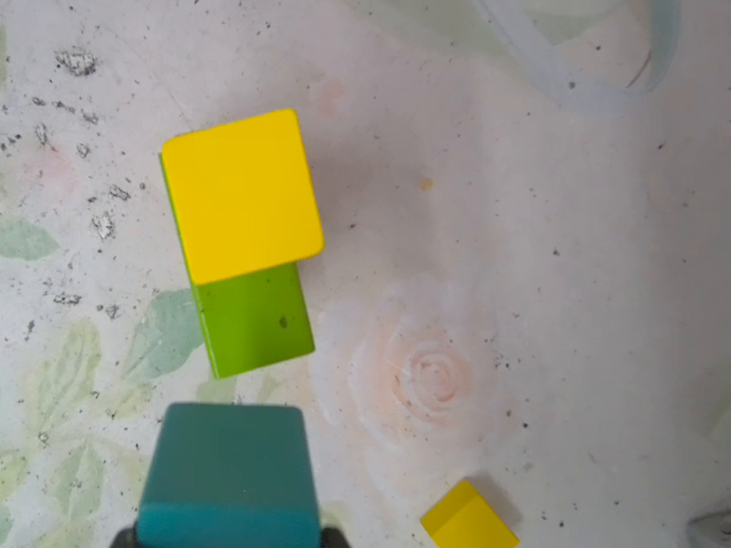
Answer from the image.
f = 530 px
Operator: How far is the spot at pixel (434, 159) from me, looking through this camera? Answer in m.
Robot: 0.260 m or so.
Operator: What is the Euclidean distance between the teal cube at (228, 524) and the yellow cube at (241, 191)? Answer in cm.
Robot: Around 5.9 cm, point to point.
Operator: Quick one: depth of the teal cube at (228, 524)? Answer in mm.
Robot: Depth: 82 mm.
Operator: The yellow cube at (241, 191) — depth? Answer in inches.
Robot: Estimated at 4.2 in.
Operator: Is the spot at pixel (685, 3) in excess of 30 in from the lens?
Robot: No.
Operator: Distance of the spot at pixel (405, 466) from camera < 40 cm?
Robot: Yes.
